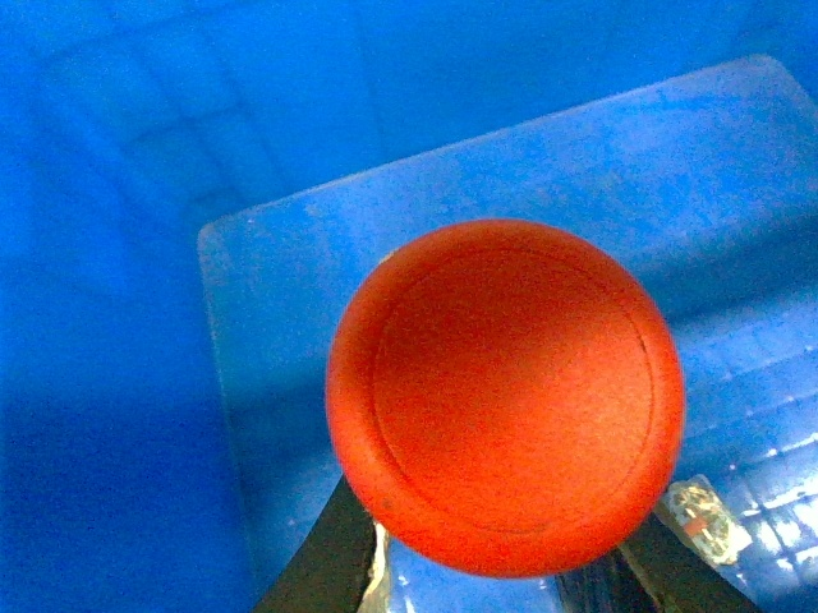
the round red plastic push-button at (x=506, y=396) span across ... 1.7 inches
